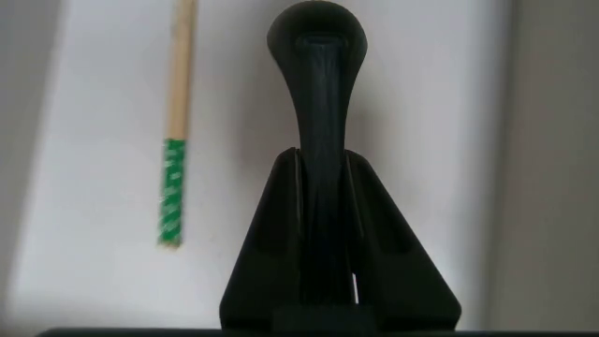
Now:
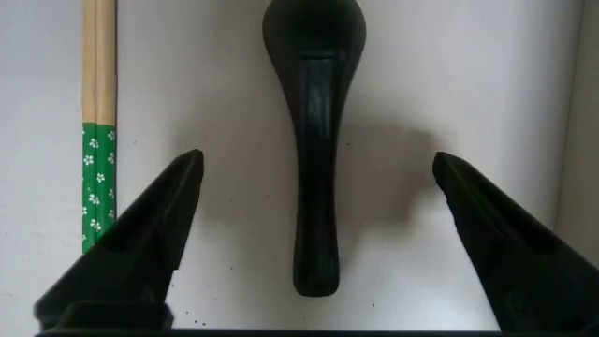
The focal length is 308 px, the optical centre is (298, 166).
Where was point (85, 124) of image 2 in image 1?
[165, 140]
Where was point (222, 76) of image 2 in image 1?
[261, 107]
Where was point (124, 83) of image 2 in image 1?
[193, 111]
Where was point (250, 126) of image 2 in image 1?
[280, 142]
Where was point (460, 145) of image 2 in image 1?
[430, 158]
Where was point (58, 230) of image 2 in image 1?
[141, 213]
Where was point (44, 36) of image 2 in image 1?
[142, 78]
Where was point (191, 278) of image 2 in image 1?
[234, 251]
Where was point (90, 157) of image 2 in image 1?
[168, 162]
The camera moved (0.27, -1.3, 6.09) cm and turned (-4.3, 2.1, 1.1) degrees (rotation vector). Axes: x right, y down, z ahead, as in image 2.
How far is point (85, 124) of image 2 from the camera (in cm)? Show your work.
Match in image 1: (165, 140)
Lens distortion: small
Corrected for the turn = (165, 140) rotated by (4.3, -2.1, -1.1) degrees = (149, 119)
Disparity in x = 149 − 85 = 64 px
Pixels from centre = 149 − 298 = -149 px
Depth = (focal length × move right − pixels from centre × move ahead) ÷ disparity = (308 × 0.27 − (-149) × 6.09) ÷ 64 = (83.16 − (-907.41)) ÷ 64 = 990.57 ÷ 64 = 15.5 cm
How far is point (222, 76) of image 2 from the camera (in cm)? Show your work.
Match in image 1: (261, 107)
Lens distortion: small
Corrected for the turn = (261, 107) rotated by (4.3, -2.1, -1.1) degrees = (247, 83)
Disparity in x = 247 − 222 = 25 px
Pixels from centre = 247 − 298 = -51 px
Depth = (focal length × move right − pixels from centre × move ahead) ÷ disparity = (308 × 0.27 − (-51) × 6.09) ÷ 25 = (83.16 − (-310.59)) ÷ 25 = 393.75 ÷ 25 = 15.8 cm
